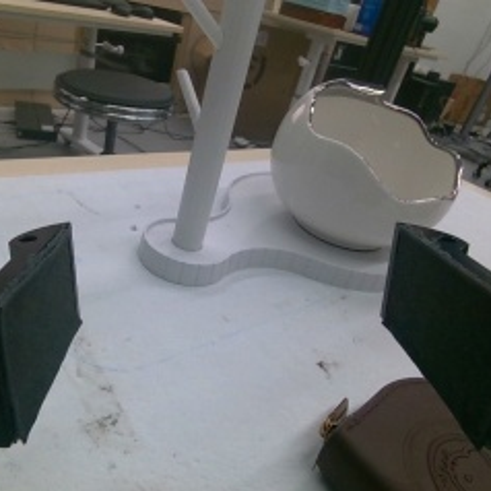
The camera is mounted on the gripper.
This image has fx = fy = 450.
Input: What's the white bowl's width?
(A) 12.3 cm
(B) 23.3 cm
(C) 6.5 cm
Output: A
Input: Okay, the white post @ [238, 25] versus the white bowl: which one's closer to the camera?
(A) the white bowl
(B) the white post
Output: B
